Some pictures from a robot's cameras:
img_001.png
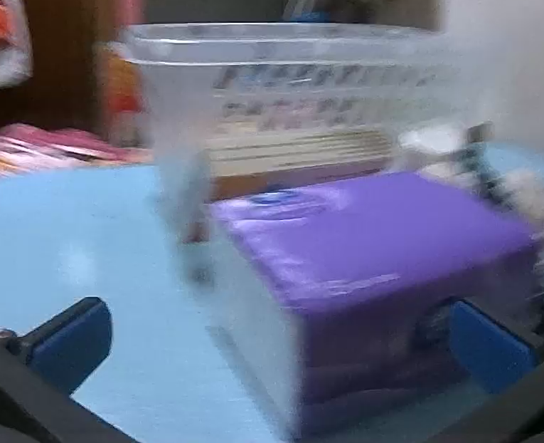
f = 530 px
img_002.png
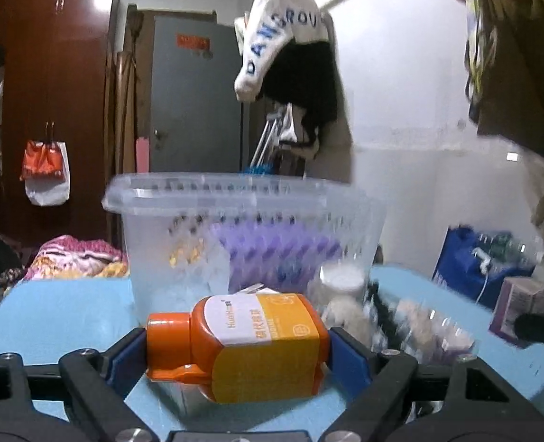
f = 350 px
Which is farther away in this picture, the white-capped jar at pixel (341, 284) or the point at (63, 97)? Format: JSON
{"value": "point at (63, 97)"}
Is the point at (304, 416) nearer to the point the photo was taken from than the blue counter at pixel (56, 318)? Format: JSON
{"value": true}
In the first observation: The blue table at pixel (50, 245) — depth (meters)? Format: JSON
{"value_m": 0.347}
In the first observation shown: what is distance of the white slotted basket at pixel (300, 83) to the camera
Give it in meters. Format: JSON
{"value_m": 0.341}
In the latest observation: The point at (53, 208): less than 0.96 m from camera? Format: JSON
{"value": false}
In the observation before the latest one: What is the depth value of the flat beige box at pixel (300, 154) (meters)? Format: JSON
{"value_m": 0.299}
